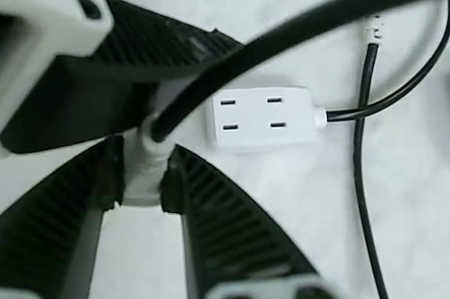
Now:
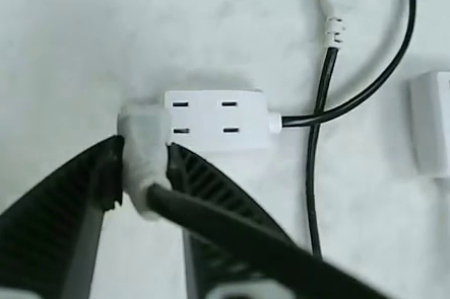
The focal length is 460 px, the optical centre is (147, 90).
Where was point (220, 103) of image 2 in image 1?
[266, 100]
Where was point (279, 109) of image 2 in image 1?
[324, 104]
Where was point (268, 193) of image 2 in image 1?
[318, 185]
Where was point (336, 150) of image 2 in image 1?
[383, 142]
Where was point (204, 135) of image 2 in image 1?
[252, 130]
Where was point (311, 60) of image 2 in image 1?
[352, 56]
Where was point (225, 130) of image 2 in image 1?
[272, 125]
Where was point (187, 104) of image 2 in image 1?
[234, 102]
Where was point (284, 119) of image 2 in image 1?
[329, 113]
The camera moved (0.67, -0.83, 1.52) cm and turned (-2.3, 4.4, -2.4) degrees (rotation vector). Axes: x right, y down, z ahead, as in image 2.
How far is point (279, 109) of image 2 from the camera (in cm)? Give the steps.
Match in image 1: (324, 104)
Lens distortion: small
Corrected for the turn = (324, 104) rotated by (2.3, -4.4, 2.4) degrees = (284, 92)
Disparity in y = 92 − 109 = -17 px
Pixels from centre = 92 − 90 = 2 px
Depth = (focal length × move down − pixels from centre × move ahead) / disparity = (460 × (-0.83) − 2 × 1.52) / (-17) = (-381.8 − 3.04) / (-17) = -384.84 / (-17) = 22.6 cm
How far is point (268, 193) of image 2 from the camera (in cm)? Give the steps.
Match in image 1: (318, 185)
Lens distortion: small
Corrected for the turn = (318, 185) rotated by (2.3, -4.4, 2.4) degrees = (274, 170)
Disparity in y = 170 − 193 = -23 px
Pixels from centre = 170 − 90 = 80 px
Depth = (focal length × move down − pixels from centre × move ahead) / disparity = (460 × (-0.83) − 80 × 1.52) / (-23) = (-381.8 − 121.6) / (-23) = -503.4 / (-23) = 21.9 cm
